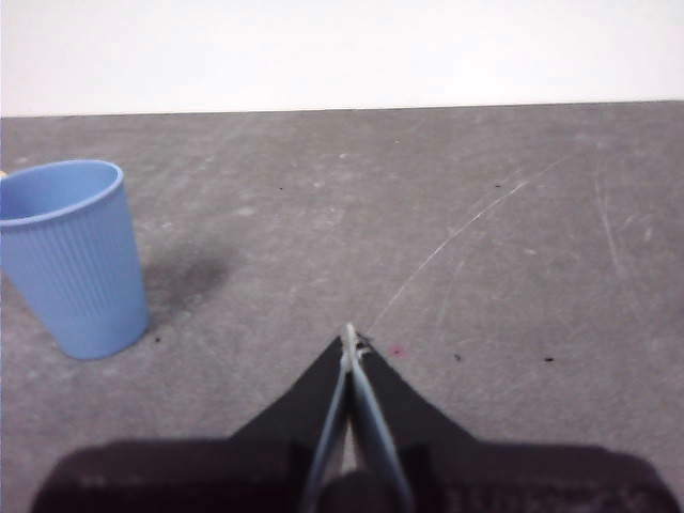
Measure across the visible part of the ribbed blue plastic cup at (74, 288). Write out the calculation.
Physical size ≈ 12.5 cm
Edge pixels: (51, 164), (87, 358)
Apparent size = √((87 - 51)² + (358 - 164)²) = 197 px
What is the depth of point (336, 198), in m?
0.48
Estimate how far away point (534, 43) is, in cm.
64.5
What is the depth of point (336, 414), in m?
0.10
